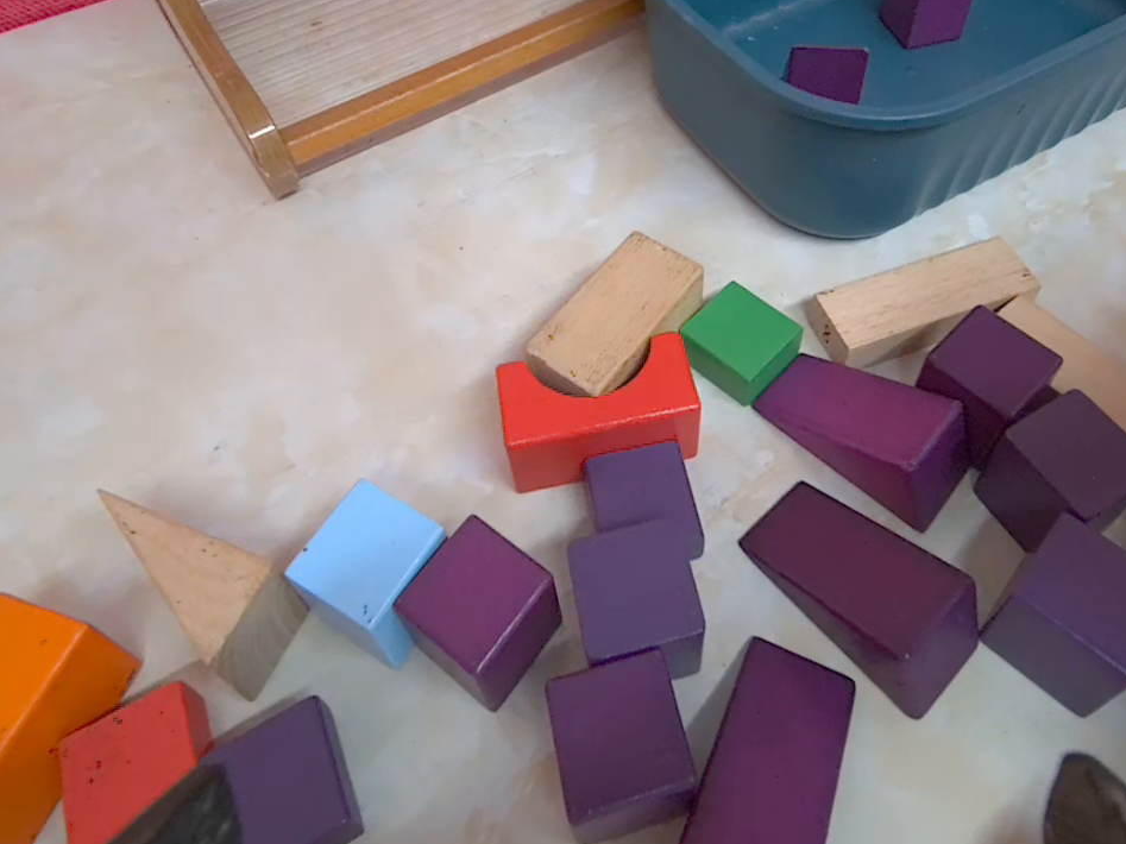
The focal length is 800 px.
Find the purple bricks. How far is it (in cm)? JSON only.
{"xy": [863, 597], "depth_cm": 20.9}
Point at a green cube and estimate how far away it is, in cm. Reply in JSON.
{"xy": [738, 341], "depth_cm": 26.1}
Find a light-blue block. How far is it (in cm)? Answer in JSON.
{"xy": [364, 564], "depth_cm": 20.4}
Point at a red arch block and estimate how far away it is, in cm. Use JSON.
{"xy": [599, 415], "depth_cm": 23.1}
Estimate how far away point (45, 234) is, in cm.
32.1
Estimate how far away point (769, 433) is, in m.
0.259
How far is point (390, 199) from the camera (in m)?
0.328
